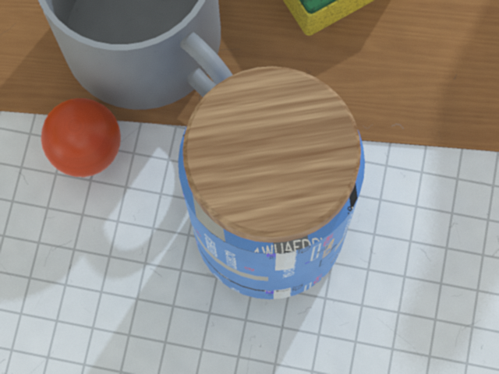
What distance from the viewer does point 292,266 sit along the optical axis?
0.518 meters

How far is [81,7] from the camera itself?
64.5 centimetres

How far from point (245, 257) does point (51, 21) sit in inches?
6.19

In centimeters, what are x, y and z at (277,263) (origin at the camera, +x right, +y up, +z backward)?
(1.2, -3.5, -50.4)

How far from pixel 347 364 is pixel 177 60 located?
0.184 metres

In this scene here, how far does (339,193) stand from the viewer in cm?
46.7

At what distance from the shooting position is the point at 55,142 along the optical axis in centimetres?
58.8

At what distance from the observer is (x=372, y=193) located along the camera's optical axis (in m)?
0.621

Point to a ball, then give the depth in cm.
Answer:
(80, 137), 58.5 cm

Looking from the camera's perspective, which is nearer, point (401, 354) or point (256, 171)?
point (256, 171)

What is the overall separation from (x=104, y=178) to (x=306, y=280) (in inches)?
5.27

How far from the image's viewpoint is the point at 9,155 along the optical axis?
62.9 cm

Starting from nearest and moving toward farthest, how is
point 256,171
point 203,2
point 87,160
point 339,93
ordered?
1. point 256,171
2. point 203,2
3. point 87,160
4. point 339,93

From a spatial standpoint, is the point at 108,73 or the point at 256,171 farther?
the point at 108,73

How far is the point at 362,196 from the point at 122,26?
0.552 feet

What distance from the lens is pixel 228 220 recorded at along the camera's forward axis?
46.5 cm

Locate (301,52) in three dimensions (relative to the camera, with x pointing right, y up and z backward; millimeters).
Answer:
(30, 77, -641)

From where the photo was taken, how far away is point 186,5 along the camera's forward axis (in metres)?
0.645
